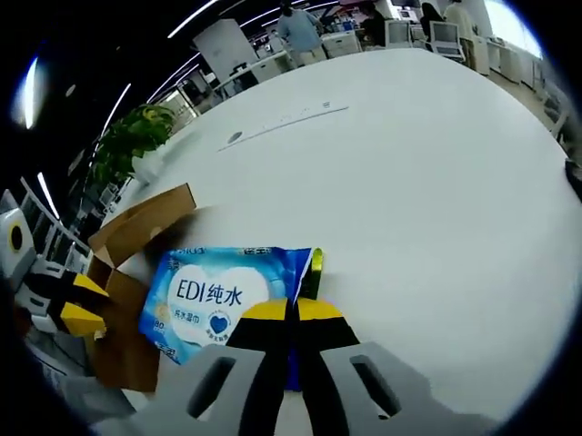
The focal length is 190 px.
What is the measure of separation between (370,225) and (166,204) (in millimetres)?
236

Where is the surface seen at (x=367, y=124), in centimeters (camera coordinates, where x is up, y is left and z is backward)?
(12.7, -10.7, -23.4)

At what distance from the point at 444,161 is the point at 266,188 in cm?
21.3

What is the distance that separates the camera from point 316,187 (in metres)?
0.203

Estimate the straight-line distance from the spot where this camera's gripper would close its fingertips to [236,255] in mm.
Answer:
63

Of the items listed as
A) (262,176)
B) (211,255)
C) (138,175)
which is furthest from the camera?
(138,175)

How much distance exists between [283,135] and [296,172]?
110 millimetres

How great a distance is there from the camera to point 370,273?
130 mm

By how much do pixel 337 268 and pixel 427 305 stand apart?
7.7cm

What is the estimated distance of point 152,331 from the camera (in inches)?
4.96

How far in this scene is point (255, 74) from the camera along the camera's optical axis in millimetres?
2330

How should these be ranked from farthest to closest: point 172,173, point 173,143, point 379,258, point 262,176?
1. point 173,143
2. point 172,173
3. point 262,176
4. point 379,258

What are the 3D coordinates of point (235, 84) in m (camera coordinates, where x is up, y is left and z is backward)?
(3.087, 1.330, -3.655)

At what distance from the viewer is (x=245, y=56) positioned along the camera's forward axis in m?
3.776

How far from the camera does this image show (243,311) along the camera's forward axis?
11.7 cm

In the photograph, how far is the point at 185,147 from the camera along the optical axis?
1.965 ft

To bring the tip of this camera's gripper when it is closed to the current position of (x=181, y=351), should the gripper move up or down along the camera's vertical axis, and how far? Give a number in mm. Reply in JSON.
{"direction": "down", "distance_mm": 63}

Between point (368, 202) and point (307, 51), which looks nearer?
point (368, 202)

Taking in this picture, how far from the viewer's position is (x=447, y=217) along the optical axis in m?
0.123

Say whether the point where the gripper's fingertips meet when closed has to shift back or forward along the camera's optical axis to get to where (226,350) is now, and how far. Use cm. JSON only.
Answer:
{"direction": "back", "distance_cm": 7.1}

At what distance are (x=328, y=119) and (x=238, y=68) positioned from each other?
446.0 centimetres

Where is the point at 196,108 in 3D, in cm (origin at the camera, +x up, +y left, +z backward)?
(308.4, 275.6, -444.3)

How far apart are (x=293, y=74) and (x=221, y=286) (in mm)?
777

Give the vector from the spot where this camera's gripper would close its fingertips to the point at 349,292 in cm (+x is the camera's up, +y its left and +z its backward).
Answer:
(-0.2, -3.1, -0.1)

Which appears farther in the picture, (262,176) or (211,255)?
(262,176)

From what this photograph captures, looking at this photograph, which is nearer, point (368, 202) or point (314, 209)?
point (368, 202)

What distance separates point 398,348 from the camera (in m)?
0.089
